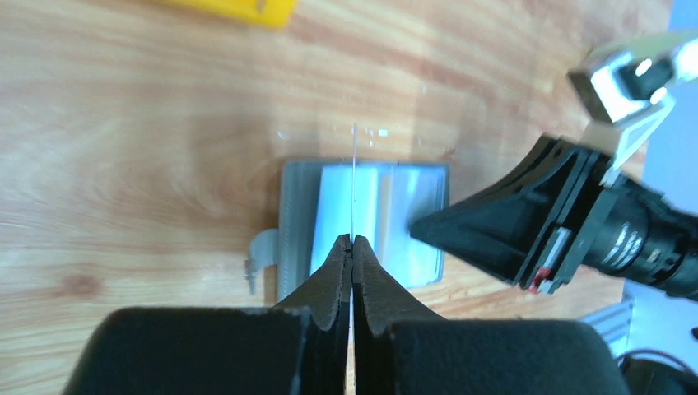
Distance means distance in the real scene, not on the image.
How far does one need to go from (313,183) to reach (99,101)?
11.5 cm

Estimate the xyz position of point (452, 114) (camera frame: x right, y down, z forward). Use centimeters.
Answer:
(8.2, -7.3, 30.0)

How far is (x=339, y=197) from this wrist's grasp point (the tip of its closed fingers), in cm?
8.5

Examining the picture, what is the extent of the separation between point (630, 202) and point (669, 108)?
0.195ft

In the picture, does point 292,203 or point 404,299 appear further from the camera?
point 292,203

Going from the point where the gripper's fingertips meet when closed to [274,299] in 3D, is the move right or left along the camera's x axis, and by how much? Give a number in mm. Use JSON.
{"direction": "left", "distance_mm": 50}

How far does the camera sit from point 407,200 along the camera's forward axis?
26.6cm

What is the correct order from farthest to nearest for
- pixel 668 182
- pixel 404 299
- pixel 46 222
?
1. pixel 668 182
2. pixel 46 222
3. pixel 404 299

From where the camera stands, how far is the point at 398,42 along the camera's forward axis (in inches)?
10.12

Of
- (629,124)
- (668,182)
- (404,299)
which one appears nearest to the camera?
(404,299)

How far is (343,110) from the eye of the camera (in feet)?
0.778

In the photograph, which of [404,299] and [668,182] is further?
[668,182]

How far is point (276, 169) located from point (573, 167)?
180 millimetres

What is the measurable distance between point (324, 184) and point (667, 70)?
0.205 metres

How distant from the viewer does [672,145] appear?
23.69 inches

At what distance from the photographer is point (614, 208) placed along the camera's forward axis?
0.727 feet

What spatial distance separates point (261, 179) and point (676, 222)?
0.857 feet

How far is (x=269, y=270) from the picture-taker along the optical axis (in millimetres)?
220

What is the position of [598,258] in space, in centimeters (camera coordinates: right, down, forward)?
(15.8, 3.8, 22.9)

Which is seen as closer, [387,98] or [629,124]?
[629,124]

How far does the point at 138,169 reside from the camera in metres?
0.173

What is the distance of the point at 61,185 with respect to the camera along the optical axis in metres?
0.156

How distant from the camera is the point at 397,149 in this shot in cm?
26.9

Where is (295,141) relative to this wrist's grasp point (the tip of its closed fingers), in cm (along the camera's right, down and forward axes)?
(-3.5, -5.4, 7.0)

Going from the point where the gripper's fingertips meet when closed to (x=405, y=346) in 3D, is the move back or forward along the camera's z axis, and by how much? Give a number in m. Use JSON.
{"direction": "back", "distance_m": 0.118}

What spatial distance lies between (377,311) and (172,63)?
16.7 centimetres

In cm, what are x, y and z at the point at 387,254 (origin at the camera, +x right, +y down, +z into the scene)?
(2.3, 3.9, 25.9)
